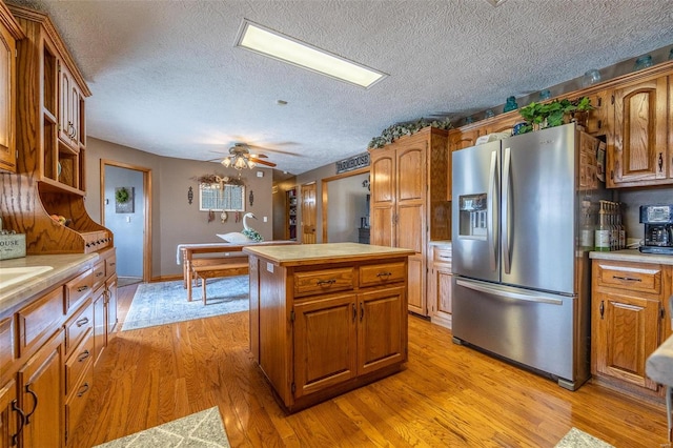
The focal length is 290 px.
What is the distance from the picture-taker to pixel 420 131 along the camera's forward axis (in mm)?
3314

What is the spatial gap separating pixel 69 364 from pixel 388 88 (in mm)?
2883

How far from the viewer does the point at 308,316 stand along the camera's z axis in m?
1.72

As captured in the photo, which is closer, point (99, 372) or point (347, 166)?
point (99, 372)

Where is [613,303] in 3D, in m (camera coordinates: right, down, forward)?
(1.81, 0.52, 1.92)

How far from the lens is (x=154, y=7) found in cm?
165

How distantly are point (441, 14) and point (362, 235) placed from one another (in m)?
5.58

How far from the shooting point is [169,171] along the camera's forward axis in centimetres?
552

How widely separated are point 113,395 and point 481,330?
8.89 ft

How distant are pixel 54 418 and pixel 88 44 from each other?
2.21 meters

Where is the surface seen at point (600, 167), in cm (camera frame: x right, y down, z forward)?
(194, -41, 216)

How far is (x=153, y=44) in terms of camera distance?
1.99 m

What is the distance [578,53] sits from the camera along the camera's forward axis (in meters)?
2.14

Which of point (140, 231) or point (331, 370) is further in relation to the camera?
point (140, 231)

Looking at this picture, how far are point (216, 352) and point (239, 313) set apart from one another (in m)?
1.05

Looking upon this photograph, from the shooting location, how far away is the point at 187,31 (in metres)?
1.86

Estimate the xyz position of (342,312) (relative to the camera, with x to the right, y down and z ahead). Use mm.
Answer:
(36, 553, 1831)

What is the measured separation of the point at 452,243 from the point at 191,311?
312cm

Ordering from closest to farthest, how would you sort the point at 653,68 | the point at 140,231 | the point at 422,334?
the point at 653,68
the point at 422,334
the point at 140,231

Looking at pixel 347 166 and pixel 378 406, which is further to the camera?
pixel 347 166

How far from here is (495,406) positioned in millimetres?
1788

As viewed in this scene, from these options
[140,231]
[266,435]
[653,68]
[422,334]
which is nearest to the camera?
[266,435]

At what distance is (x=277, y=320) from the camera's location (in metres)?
1.79
